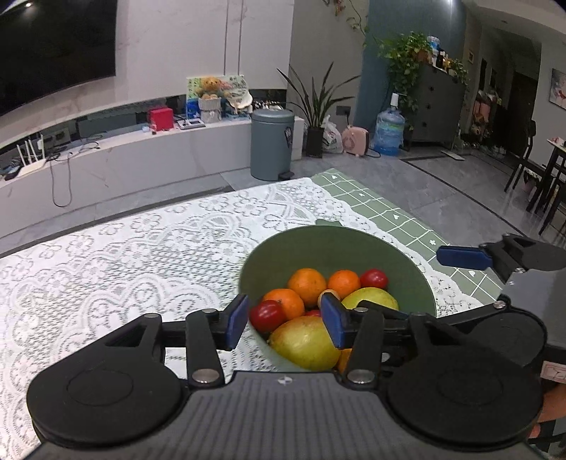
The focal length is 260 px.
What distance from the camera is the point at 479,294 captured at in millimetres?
338

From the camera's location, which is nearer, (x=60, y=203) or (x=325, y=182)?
(x=325, y=182)

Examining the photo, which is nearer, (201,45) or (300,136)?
(201,45)

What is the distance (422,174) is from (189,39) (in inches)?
77.92

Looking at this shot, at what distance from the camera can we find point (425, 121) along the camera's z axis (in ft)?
7.560

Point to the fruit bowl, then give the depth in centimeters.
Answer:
[406,262], 27.7 centimeters

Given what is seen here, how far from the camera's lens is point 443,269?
387 millimetres

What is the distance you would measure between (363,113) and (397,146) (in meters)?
0.447

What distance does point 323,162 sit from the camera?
73.48 inches

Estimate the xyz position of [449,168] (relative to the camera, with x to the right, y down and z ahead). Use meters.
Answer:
(1.633, -0.671, 2.189)

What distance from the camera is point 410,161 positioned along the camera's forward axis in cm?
215.8

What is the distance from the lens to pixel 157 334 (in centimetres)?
8.2

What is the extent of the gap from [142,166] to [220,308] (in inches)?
51.39

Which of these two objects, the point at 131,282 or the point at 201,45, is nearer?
the point at 131,282

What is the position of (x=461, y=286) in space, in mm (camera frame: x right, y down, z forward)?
(289, 81, 355)

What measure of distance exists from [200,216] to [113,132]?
140.0 centimetres

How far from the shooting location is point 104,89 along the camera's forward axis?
3.612ft

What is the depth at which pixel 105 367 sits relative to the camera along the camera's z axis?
5.4 centimetres

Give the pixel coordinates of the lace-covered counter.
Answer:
(141, 247)
